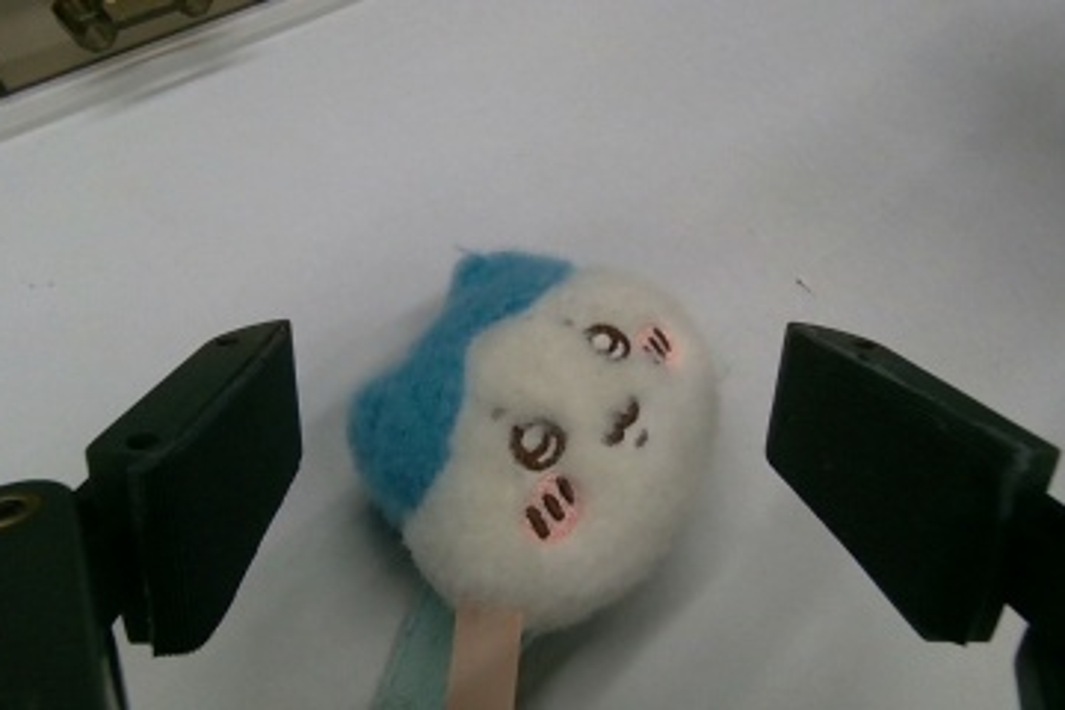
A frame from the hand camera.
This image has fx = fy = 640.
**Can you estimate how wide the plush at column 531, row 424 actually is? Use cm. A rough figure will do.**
5 cm

